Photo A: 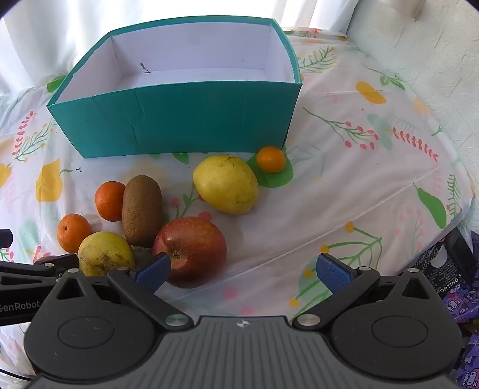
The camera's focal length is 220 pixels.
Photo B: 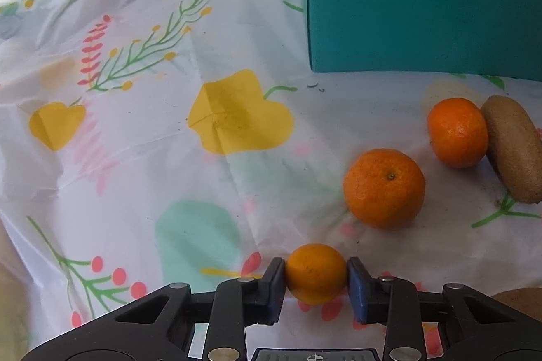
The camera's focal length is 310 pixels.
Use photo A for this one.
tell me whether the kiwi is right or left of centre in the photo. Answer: left
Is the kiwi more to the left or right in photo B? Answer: right
